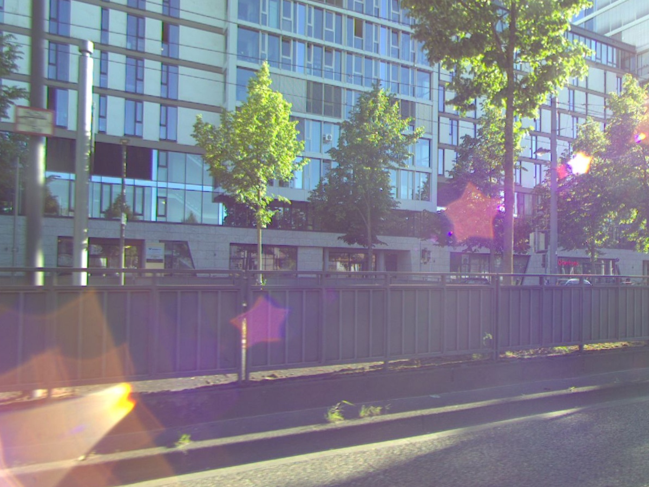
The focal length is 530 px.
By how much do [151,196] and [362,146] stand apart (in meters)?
18.2

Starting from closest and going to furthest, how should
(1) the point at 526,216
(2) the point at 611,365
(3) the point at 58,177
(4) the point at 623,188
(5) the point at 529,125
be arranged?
1. (2) the point at 611,365
2. (5) the point at 529,125
3. (4) the point at 623,188
4. (1) the point at 526,216
5. (3) the point at 58,177

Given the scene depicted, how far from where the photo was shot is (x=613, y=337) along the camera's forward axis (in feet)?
22.0

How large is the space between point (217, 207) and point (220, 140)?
25.5 m

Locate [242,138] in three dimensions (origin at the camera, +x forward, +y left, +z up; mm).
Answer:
(16516, 2393, 2999)

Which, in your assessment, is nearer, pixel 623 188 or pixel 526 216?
pixel 623 188

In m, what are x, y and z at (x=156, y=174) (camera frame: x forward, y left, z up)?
(40.60, 11.95, 4.74)

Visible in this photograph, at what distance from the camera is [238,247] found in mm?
50709

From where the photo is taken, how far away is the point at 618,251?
59.6 m

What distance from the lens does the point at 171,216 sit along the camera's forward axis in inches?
1599

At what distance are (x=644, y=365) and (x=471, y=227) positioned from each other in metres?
32.9

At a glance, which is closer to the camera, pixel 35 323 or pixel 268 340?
pixel 35 323

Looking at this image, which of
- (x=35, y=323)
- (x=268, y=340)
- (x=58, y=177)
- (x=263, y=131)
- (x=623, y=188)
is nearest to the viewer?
(x=35, y=323)

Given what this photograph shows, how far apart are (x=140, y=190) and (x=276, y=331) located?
37.4m

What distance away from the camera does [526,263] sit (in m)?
53.8

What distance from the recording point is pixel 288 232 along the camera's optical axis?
43.8 metres

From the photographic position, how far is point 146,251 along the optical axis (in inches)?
1536

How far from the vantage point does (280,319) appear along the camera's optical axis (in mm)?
4925

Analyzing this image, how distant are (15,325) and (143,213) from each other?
37435mm

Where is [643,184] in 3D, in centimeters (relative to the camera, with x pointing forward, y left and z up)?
(2343, -1496, 269)

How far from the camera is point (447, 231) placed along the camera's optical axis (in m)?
36.7

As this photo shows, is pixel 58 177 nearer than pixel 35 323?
No

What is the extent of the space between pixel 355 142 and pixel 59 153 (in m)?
21.0
